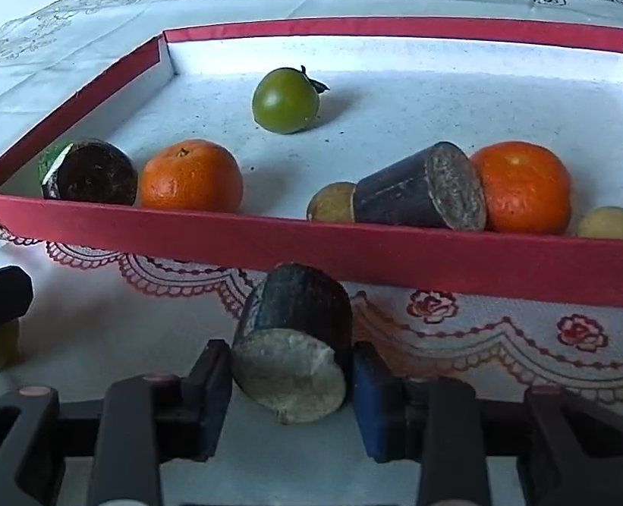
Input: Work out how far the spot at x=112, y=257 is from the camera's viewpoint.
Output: Depth: 23.7 cm.
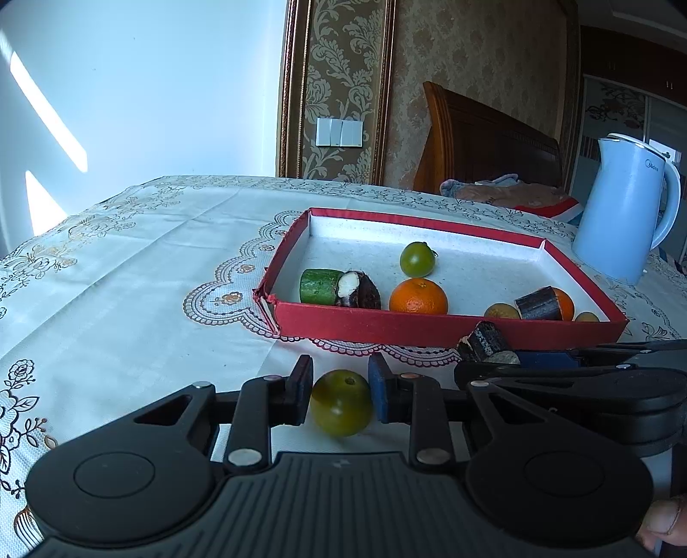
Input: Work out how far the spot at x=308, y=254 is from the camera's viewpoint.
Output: Depth: 33.4 cm.
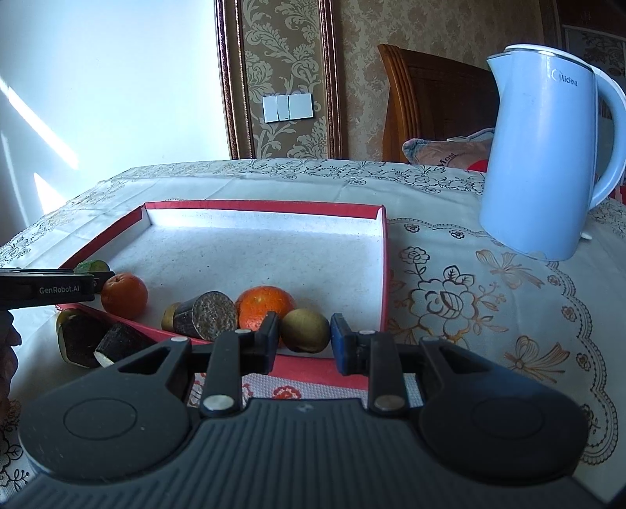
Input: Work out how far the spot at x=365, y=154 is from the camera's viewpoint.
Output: Depth: 117.4 cm.
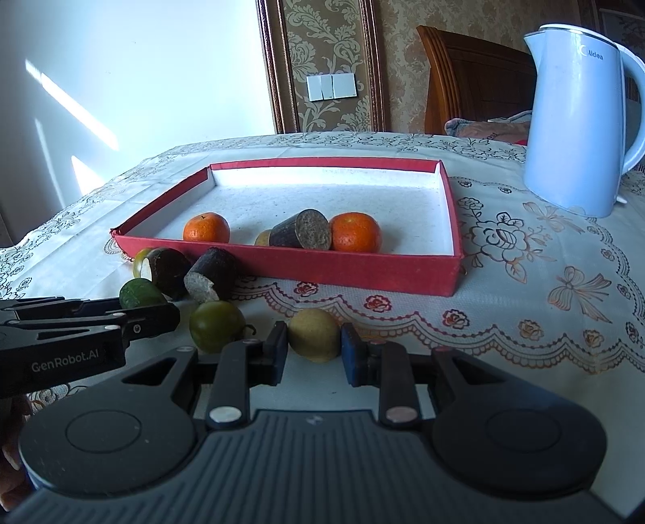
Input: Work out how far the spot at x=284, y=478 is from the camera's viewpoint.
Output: Depth: 4.0 cm.
